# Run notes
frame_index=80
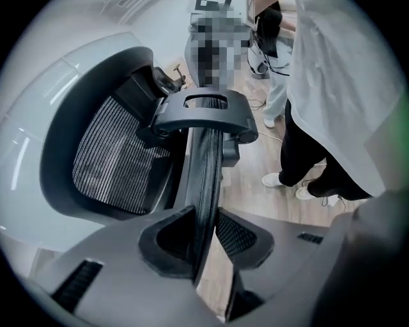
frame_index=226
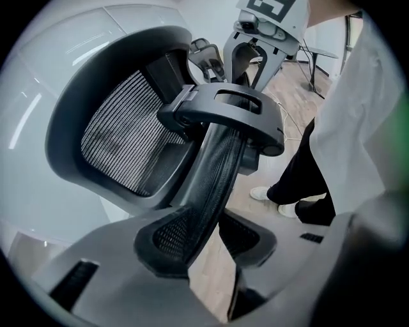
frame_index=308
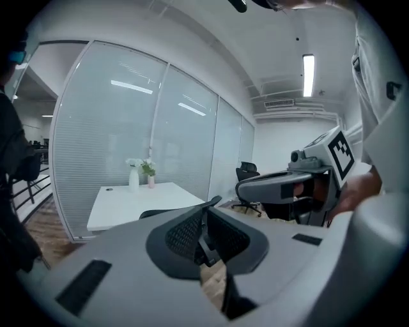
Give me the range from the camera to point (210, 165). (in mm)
1686 millimetres
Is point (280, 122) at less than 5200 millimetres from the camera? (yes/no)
yes
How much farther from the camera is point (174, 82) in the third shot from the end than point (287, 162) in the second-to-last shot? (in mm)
608 millimetres
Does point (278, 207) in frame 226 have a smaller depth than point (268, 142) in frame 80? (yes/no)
yes
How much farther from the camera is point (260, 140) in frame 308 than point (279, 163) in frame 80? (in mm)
2257 millimetres
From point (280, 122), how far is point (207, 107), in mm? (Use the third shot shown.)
2761 millimetres
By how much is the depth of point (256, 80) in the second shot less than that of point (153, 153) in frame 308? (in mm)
889 millimetres
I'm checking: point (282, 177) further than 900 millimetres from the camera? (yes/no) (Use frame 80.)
no
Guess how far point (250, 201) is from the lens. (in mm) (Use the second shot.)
747 millimetres
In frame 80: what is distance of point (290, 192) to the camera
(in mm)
621 millimetres
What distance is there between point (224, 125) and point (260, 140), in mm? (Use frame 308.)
1931 millimetres
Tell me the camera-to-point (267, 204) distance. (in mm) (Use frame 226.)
679 millimetres
